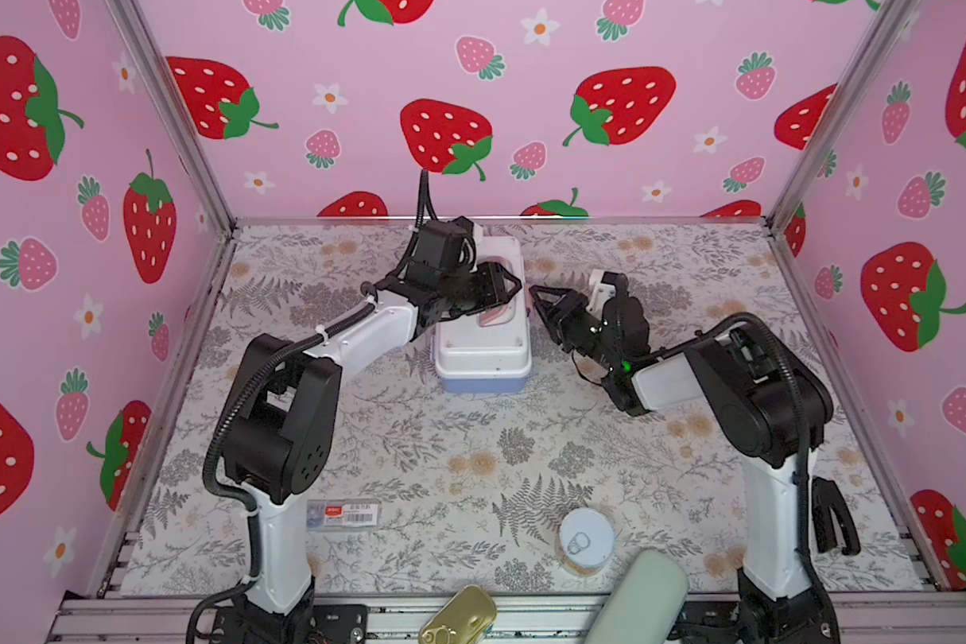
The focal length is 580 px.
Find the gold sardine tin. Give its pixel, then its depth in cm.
(456, 629), 72.2 cm
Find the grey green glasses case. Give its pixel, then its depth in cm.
(630, 632), 73.0 cm
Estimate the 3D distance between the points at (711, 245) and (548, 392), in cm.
50.4
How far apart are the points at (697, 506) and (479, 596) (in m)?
0.353
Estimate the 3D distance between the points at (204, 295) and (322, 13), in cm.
60.5
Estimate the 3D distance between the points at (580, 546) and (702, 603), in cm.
17.9
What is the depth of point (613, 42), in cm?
97.5
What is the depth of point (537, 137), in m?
1.135
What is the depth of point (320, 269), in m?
1.161
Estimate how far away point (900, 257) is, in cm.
92.0
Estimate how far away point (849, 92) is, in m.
1.015
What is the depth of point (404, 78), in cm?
102.5
